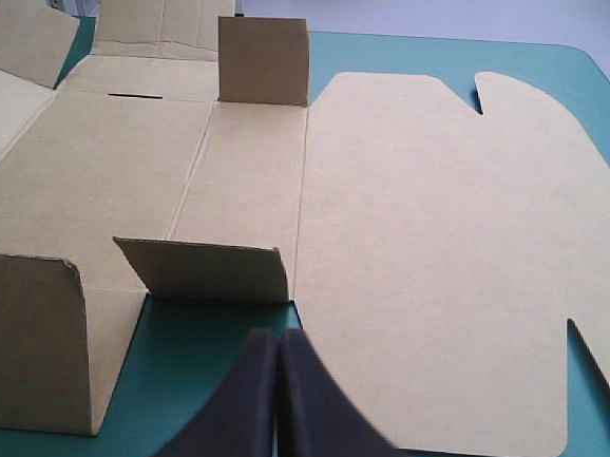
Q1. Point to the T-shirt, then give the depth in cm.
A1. Not in frame.

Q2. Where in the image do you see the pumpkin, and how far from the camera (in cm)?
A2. No pumpkin visible.

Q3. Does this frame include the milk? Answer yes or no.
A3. No.

Q4. Can you tell how far the box near 410,210 is from the camera in cm?
A4. Roughly 42.9 cm.

